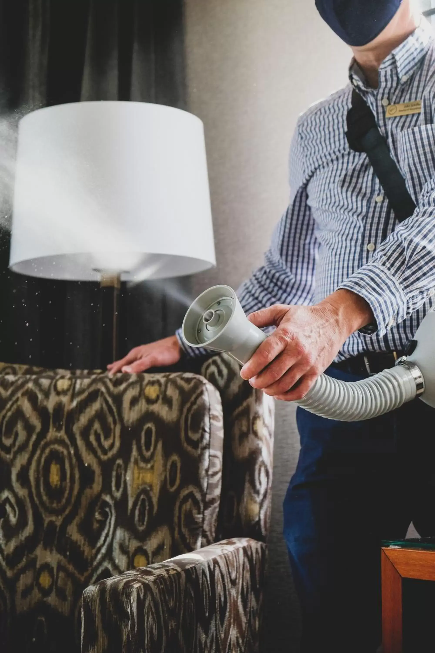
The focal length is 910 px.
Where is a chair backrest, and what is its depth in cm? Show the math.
Pixel: (244, 452)
Edges: (232, 359), (250, 537)
Size in pixels = √((250 - 232)² + (537 - 359)²) = 179 px
Actual size ≈ 35.3 cm
Depth = focal length × actual size / size in pixels = 910 × 35.3 / 179 = 179.5 cm
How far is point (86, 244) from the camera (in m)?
1.954
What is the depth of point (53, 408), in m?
1.833
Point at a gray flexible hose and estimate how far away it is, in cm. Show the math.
Pixel: (363, 394)
Edges: (298, 405), (422, 382)
Size in pixels = √((422 - 298)² + (405 - 382)²) = 126 px
Actual size ≈ 18.8 cm
Depth = focal length × actual size / size in pixels = 910 × 18.8 / 126 = 135.8 cm
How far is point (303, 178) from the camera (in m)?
1.795
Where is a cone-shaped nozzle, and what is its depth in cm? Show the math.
Pixel: (221, 325)
Edges: (192, 304), (255, 349)
Size in pixels = √((255 - 192)² + (349 - 304)²) = 77 px
Actual size ≈ 10.9 cm
Depth = focal length × actual size / size in pixels = 910 × 10.9 / 77 = 128.8 cm
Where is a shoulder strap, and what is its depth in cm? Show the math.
Pixel: (378, 156)
Edges: (352, 92), (408, 216)
Size in pixels = √((408 - 352)² + (216 - 92)²) = 136 px
Actual size ≈ 24.3 cm
Depth = focal length × actual size / size in pixels = 910 × 24.3 / 136 = 162.6 cm
